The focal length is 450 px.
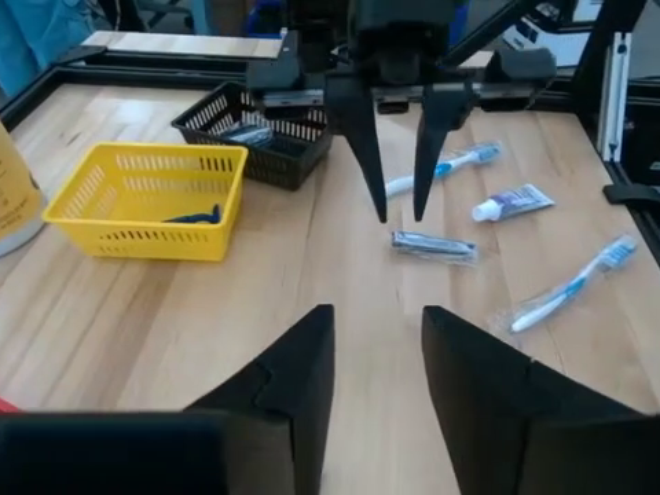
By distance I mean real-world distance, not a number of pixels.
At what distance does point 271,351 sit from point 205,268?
1.103 ft

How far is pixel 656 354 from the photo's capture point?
0.34 meters

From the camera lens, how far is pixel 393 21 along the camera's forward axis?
0.23 meters

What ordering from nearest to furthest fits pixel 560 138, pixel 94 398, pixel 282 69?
pixel 282 69 < pixel 94 398 < pixel 560 138

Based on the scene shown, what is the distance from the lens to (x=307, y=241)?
0.42 m

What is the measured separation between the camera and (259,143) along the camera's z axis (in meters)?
0.52

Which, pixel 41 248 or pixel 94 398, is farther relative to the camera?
pixel 41 248

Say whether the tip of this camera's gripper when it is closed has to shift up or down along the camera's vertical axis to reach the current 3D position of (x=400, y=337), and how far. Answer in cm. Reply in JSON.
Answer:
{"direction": "down", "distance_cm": 5.2}

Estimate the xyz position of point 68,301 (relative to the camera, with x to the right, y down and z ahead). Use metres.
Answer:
(-0.220, 0.046, 0.375)

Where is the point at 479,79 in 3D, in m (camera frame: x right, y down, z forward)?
(0.092, -0.104, 0.272)

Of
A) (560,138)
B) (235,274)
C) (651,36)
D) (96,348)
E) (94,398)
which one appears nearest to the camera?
(94,398)

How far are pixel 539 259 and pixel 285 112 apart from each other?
0.885 ft

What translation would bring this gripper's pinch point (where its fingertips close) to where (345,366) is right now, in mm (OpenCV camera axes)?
(-1, 70, 226)

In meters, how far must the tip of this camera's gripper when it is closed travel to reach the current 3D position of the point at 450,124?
0.19

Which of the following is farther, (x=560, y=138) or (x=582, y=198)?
(x=560, y=138)

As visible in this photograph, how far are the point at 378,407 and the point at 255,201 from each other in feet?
0.81

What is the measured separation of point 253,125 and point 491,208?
0.958 feet

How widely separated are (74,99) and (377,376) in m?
0.56

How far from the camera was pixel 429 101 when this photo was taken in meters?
0.26

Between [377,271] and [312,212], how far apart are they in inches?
3.89

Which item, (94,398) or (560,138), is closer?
(94,398)

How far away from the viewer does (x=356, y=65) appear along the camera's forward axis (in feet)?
0.87

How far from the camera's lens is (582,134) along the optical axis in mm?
561

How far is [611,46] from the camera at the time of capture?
0.52 m

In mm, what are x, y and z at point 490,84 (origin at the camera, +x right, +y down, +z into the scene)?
(99, -101, 273)

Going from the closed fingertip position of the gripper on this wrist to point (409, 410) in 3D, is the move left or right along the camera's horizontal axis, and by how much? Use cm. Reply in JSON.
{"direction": "right", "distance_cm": 4.3}

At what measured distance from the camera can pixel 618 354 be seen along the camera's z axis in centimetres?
34.1
